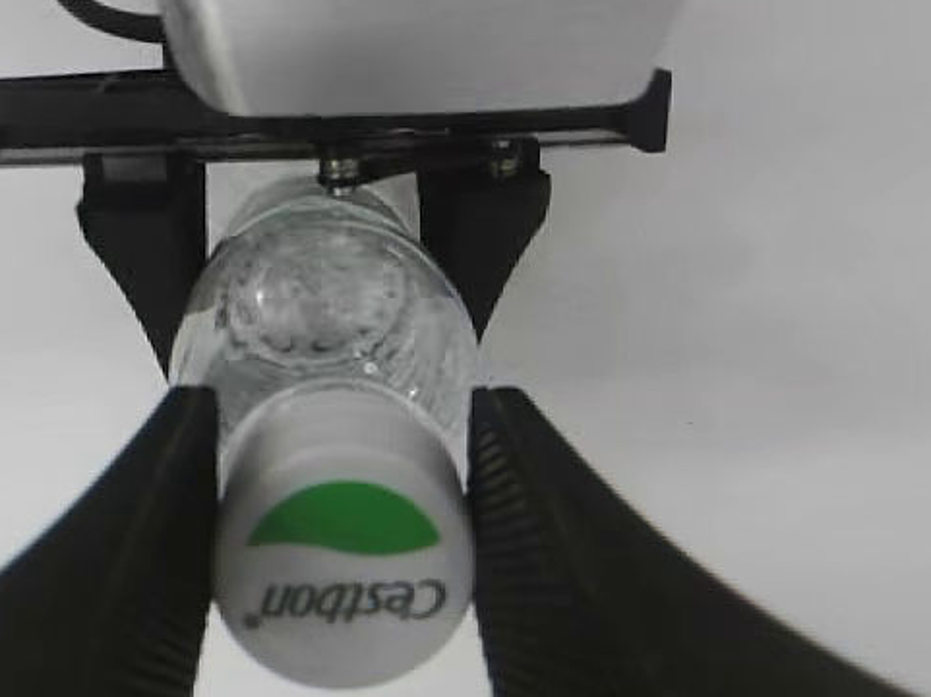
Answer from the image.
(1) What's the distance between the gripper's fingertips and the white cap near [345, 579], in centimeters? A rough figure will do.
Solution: ~2 centimeters
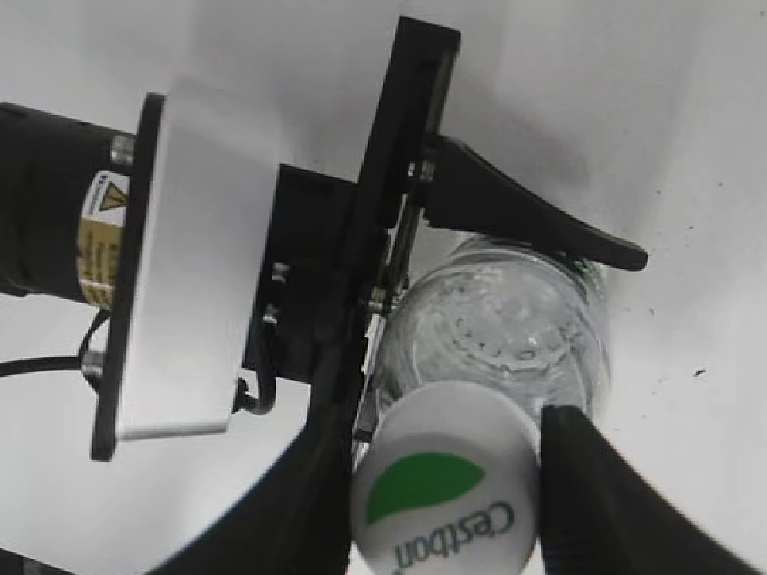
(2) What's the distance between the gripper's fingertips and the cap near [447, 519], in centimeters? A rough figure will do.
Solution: ~2 centimeters
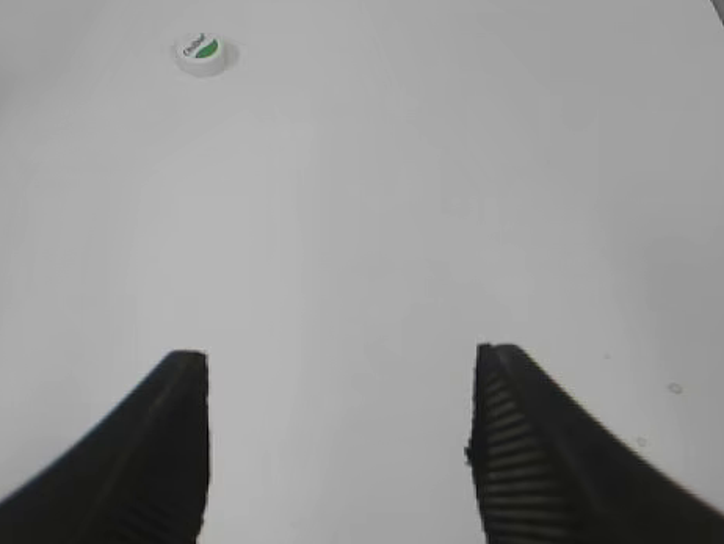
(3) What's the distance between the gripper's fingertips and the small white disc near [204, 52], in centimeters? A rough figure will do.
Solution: ~41 centimeters
